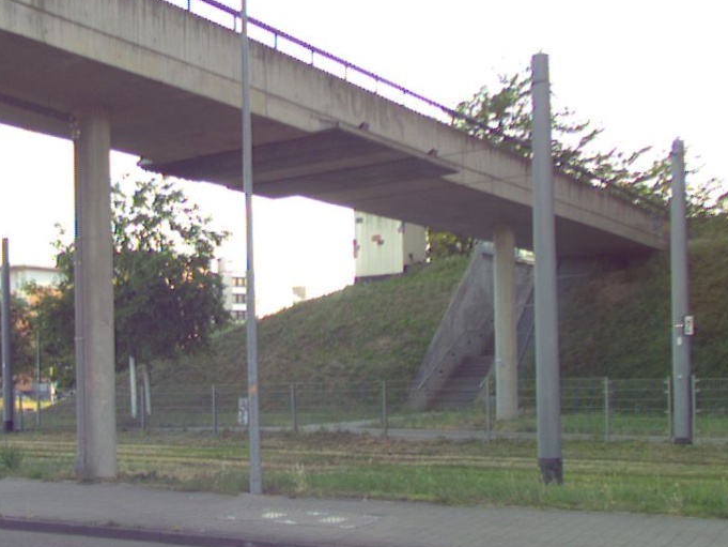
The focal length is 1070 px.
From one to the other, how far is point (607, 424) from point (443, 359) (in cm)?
1361

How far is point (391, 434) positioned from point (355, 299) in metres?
20.2

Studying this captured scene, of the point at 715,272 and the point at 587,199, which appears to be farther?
the point at 715,272

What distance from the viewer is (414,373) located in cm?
4014

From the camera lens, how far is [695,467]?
20.6 metres

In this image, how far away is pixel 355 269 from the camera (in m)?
48.8

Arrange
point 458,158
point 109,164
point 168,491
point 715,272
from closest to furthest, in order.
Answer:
point 168,491
point 109,164
point 458,158
point 715,272

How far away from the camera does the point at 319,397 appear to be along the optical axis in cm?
3989

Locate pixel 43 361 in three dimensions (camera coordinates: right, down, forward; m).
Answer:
(-12.23, 3.19, 39.62)

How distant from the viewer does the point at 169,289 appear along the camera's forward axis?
32291 mm

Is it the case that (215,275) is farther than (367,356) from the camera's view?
No

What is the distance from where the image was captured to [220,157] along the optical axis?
2130 centimetres

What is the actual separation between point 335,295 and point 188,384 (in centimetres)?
813

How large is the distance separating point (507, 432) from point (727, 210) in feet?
172

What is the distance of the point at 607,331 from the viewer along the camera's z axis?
38.6 m

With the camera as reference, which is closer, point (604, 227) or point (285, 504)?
point (285, 504)

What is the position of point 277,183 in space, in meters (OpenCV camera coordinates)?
(-1.97, -1.95, 24.44)

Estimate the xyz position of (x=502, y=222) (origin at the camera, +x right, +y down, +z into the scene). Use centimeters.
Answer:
(381, -139, 3274)

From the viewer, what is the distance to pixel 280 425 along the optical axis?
105 feet

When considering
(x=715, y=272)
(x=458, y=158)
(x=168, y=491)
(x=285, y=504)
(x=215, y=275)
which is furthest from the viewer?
(x=715, y=272)

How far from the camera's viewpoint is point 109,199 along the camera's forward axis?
17.2 metres

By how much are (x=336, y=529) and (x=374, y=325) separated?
1281 inches

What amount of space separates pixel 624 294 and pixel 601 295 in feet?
2.50
